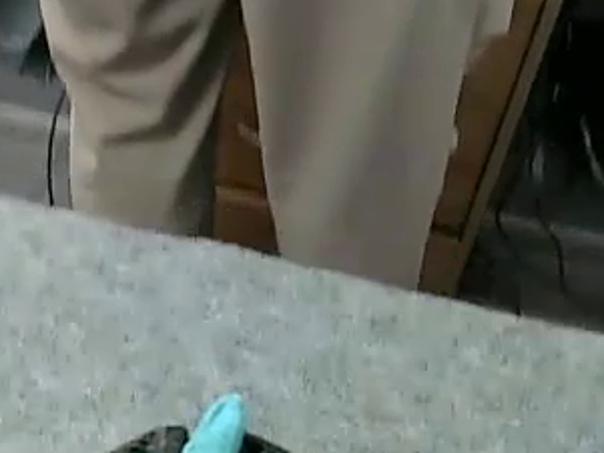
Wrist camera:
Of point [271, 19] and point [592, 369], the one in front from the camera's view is point [592, 369].
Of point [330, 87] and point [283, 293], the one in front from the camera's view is point [283, 293].
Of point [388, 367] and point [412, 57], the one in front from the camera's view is point [388, 367].
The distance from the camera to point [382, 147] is 0.596 m.
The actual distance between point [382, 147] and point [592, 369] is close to 0.284 m.
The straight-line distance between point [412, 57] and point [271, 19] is 0.085 m.
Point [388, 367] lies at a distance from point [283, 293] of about 0.051 m.
